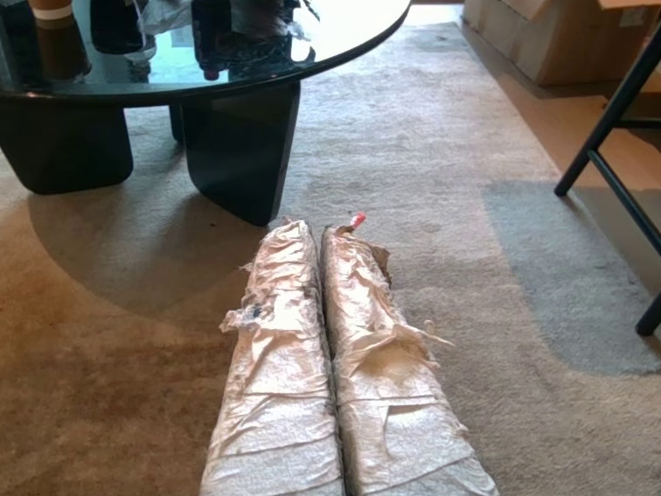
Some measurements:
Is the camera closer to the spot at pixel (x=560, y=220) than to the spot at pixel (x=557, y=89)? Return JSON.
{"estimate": true}
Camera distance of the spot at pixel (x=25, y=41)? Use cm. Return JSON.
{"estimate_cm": 78.3}
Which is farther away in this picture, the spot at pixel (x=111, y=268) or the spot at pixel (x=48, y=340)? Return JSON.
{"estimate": "spot at pixel (x=111, y=268)"}
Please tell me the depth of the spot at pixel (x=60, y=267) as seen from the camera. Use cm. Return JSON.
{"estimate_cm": 104.7}
